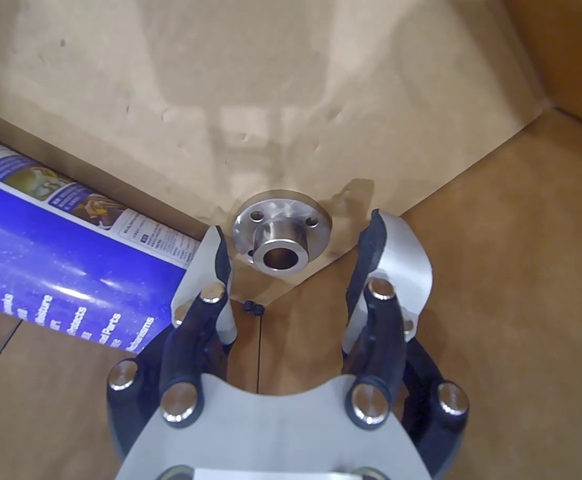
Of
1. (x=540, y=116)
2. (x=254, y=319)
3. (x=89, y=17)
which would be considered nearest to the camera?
(x=89, y=17)

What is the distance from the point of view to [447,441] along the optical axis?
61 millimetres

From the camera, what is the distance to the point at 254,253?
128mm

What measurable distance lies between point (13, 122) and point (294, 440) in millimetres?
161

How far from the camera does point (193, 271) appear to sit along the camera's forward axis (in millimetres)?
95

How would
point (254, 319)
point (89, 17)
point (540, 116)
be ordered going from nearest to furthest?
point (89, 17) → point (540, 116) → point (254, 319)

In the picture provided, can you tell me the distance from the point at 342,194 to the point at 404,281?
2.24 inches

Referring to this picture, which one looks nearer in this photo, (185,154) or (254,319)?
(185,154)

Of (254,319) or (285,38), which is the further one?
(254,319)

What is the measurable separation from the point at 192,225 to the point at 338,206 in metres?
0.083

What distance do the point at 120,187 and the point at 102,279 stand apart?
0.054 meters

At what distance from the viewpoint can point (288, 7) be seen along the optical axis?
0.074 metres

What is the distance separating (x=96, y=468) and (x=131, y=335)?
0.062 meters

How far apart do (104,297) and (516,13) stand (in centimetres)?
17.9

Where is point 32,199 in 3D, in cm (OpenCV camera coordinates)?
(-9.8, -1.5, 8.7)

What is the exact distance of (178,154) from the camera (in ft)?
0.363

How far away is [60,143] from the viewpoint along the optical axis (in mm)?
105

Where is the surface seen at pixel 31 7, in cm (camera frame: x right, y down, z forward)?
(-8.8, -7.9, 6.9)

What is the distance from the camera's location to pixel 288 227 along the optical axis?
0.414 ft

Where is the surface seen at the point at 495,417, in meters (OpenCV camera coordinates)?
(0.064, 0.056, 0.075)

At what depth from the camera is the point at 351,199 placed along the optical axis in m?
0.129

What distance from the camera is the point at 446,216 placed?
0.381 ft
